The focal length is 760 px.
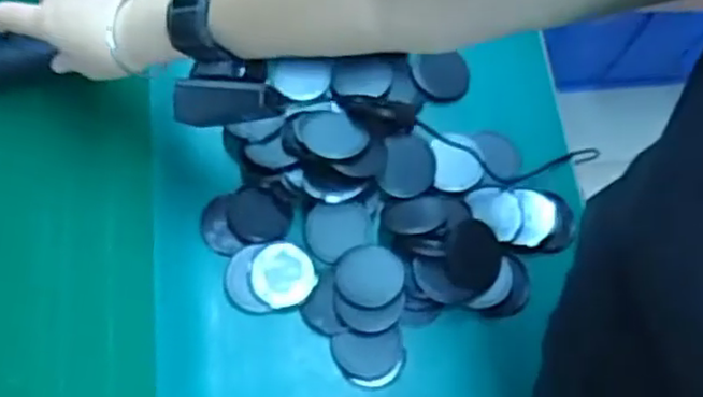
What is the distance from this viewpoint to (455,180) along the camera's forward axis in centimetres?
61.5

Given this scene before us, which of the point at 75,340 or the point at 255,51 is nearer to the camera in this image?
the point at 255,51

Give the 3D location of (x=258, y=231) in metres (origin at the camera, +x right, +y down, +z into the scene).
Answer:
(-0.071, 0.025, 0.577)

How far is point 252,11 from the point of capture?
428mm

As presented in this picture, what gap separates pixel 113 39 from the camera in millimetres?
517

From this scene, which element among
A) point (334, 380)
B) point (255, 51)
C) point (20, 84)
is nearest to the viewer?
point (255, 51)

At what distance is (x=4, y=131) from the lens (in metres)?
0.629

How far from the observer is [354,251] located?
0.581m

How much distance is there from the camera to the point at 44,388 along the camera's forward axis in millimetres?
636

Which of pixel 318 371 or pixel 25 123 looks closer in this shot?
pixel 318 371

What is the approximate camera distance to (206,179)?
2.096 ft

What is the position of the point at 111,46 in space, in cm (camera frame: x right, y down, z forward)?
(-16.4, -10.4, 51.4)

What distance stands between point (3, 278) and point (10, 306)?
0.080 ft

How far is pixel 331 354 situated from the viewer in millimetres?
558

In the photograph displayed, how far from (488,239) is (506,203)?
0.137ft

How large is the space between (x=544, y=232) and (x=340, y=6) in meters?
0.287

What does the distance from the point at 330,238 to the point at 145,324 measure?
19.3 centimetres

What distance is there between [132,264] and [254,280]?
0.472 feet

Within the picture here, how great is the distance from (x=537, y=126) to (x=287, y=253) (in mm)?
253

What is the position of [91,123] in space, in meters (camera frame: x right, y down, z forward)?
(-0.223, -0.065, 0.646)

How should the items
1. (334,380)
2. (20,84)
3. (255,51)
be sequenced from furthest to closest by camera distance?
(20,84) → (334,380) → (255,51)

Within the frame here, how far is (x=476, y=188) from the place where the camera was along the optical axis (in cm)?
61.5
